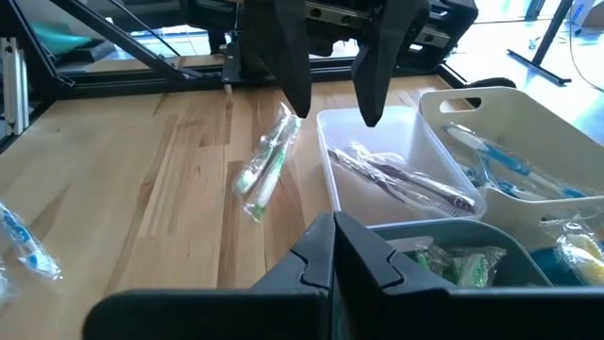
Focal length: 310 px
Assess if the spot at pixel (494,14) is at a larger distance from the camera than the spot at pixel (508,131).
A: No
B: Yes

B

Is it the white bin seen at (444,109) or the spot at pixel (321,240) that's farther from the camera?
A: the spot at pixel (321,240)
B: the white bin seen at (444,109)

B

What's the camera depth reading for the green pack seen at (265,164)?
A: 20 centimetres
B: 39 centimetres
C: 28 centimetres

B

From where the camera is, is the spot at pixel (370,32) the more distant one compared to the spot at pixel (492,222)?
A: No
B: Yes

A

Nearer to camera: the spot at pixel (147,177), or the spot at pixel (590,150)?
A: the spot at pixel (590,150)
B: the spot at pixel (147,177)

A

